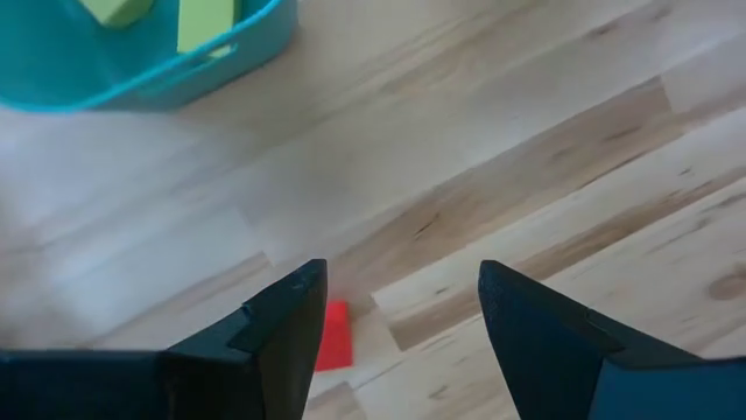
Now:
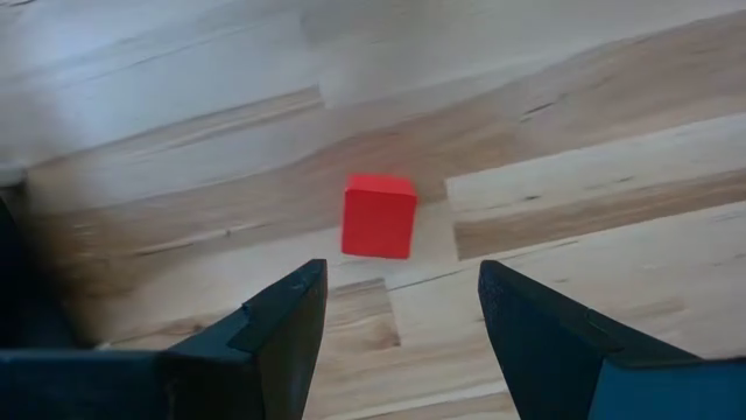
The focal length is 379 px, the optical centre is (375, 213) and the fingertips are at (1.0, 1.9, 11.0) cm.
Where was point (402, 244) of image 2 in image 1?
[346, 355]
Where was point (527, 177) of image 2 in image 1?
[433, 277]
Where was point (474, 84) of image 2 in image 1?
[373, 222]
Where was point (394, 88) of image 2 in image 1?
[317, 239]
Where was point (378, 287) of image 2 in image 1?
[345, 389]
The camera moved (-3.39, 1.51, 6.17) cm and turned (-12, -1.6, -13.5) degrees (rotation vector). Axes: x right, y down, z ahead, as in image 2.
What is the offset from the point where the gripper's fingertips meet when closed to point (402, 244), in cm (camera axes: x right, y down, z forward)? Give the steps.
In image 1: (346, 355)
Lens distortion: small
Without the rotation = (346, 355) rotated by (12, 1.6, 13.5) degrees = (336, 262)
Shift in x = 336 - 402 = -66 px
Pixels from centre = 336 - 375 = -39 px
Depth = (focal length · move right - pixels from centre · move ahead) / shift = (379 · (-3.39) - (-39) · 6.17) / (-66) = (-1284.81 - (-240.63)) / (-66) = -1044.18 / (-66) = 15.8 cm
Right of the camera = (x - centre x) · depth / focal length = (402 - 375) · 15.8 / 379 = 1.1 cm
Down from the camera = (y - centre y) · depth / focal length = (244 - 213) · 15.8 / 379 = 1.3 cm
Offset = (right, down, depth) - fingertips = (1.1, 1.3, 15.8) - (1.0, 1.9, 11.0) = (0.1, -0.6, 4.8) cm
Would the fingertips close on that exact spot? no
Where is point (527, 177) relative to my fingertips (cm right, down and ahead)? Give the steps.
In image 1: (433, 277)
Lens distortion: small
Without the rotation = (433, 277) rotated by (12, 1.6, 13.5) degrees = (436, 211)
Shift in x = 436 - 527 = -91 px
Pixels from centre = 436 - 375 = 61 px
Depth = (focal length · move right - pixels from centre · move ahead) / shift = (379 · (-3.39) - 61 · 6.17) / (-91) = (-1284.81 - 376.37) / (-91) = -1661.18 / (-91) = 18.3 cm
Right of the camera = (x - centre x) · depth / focal length = (527 - 375) · 18.3 / 379 = 7.3 cm
Down from the camera = (y - centre y) · depth / focal length = (177 - 213) · 18.3 / 379 = -1.7 cm
Offset = (right, down, depth) - fingertips = (7.3, -1.7, 18.3) - (1.0, 1.9, 11.0) = (6.3, -3.6, 7.3) cm
Would the fingertips close on that exact spot? no
